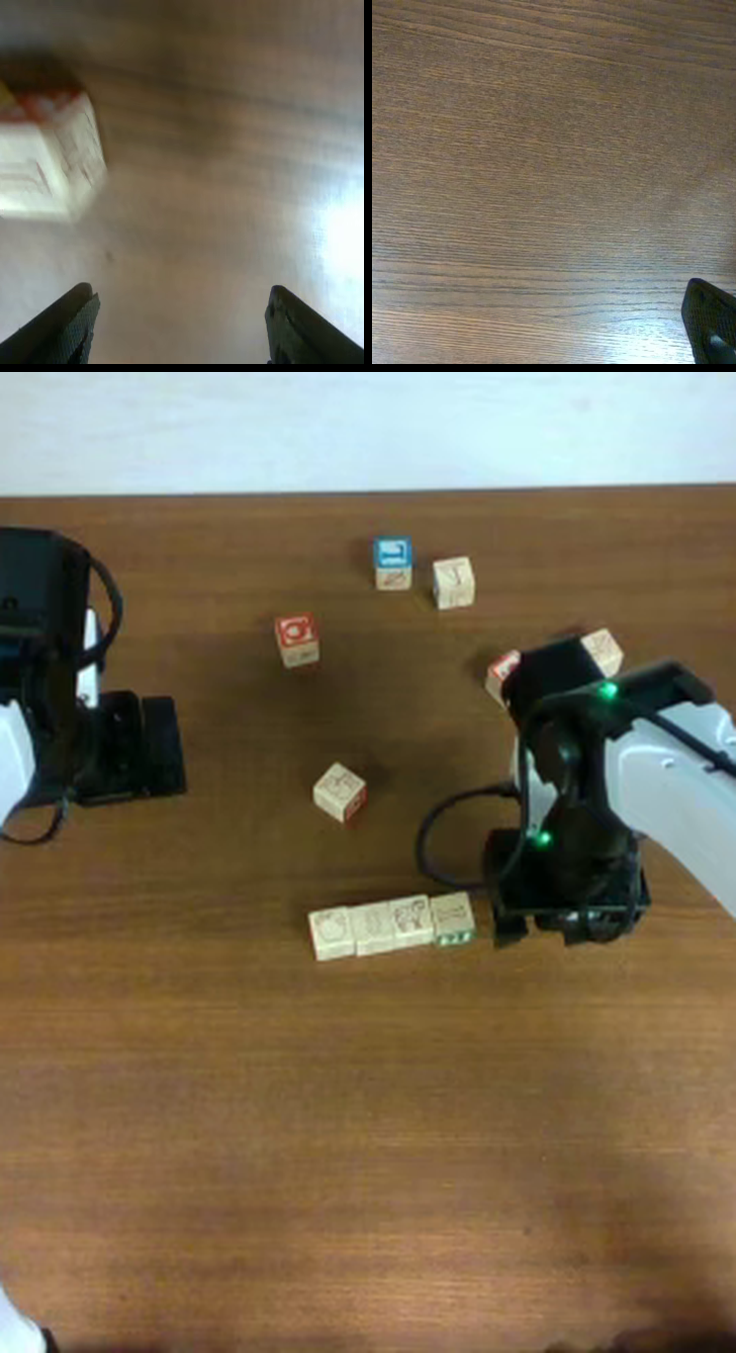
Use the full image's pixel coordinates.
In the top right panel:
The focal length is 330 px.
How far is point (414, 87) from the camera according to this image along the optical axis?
18.9 cm

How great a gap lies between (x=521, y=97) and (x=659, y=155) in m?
0.095

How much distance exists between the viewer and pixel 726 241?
0.232 m

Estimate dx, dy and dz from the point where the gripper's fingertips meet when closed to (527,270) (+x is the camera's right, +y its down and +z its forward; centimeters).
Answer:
(-0.8, 2.5, 12.3)

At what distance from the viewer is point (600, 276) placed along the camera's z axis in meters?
0.225

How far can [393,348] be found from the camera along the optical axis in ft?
0.702

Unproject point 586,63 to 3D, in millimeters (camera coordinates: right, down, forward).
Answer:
(19, -72, 201)

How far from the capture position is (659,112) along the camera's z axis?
21.1 cm

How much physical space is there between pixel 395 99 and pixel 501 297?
0.144 m

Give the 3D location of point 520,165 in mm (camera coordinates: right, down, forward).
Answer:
(-22, -10, 205)

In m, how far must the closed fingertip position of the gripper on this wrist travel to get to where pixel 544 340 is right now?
0.153

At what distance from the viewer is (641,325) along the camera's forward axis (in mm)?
235

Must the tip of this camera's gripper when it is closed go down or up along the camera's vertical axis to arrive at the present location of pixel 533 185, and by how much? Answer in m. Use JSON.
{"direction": "up", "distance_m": 0.032}

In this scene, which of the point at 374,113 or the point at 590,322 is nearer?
the point at 374,113

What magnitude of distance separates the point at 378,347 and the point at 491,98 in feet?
0.604

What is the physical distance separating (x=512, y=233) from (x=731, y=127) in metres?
0.155

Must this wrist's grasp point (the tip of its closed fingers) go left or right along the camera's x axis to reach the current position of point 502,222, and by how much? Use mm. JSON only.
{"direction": "left", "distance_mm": 24}

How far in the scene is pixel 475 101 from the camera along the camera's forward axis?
0.195 metres

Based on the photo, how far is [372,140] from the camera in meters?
0.191

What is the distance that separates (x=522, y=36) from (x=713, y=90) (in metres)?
0.122

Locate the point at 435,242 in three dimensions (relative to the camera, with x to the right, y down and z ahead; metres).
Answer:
(-0.077, 0.039, 0.206)

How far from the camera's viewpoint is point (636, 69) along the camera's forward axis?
20.5 cm

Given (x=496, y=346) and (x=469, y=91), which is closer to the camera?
(x=469, y=91)

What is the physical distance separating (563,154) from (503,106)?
4.7 cm
